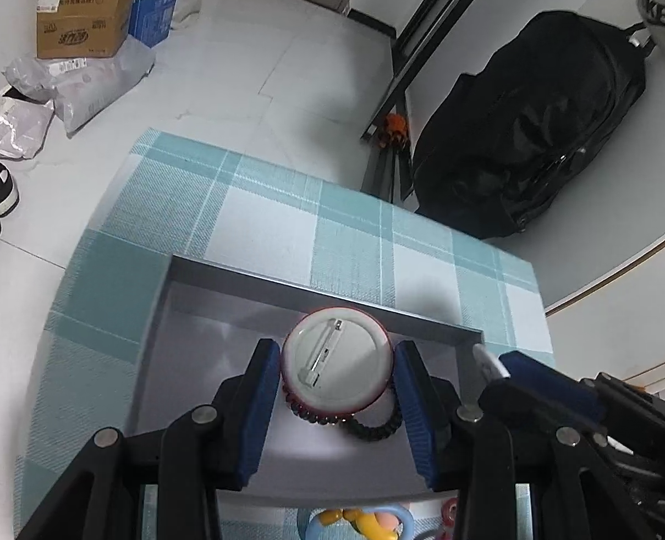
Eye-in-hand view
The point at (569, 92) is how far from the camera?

It's 29.9 cm away.

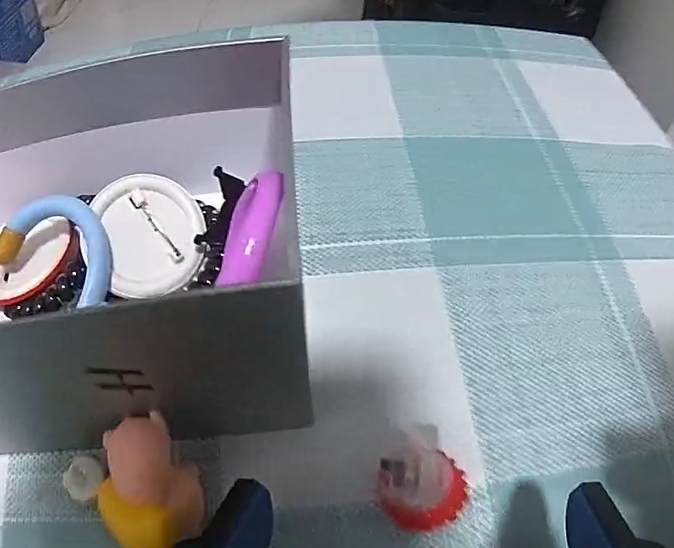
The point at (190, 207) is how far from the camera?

It's 16.8 cm away.

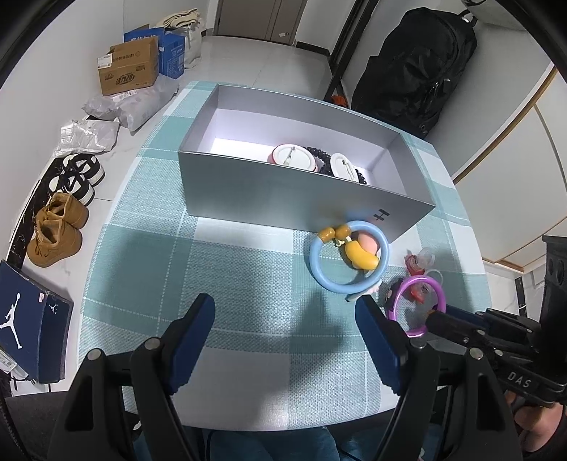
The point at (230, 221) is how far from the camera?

It's 16.3 cm away.

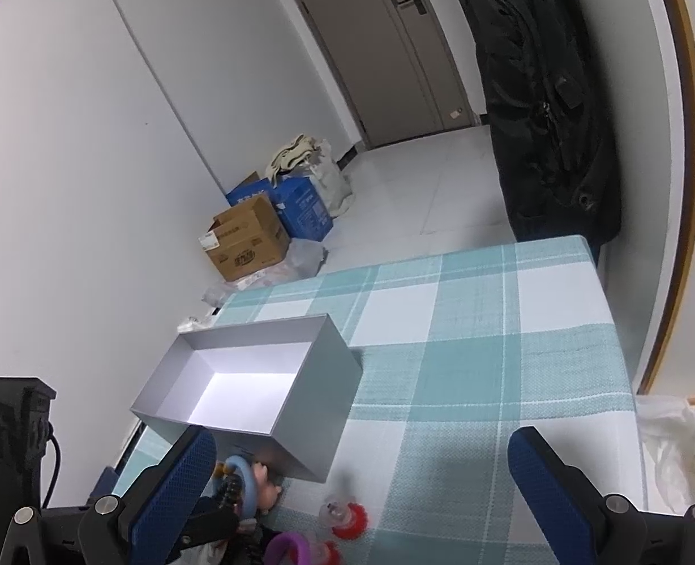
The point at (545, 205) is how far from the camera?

It's 38.4 cm away.

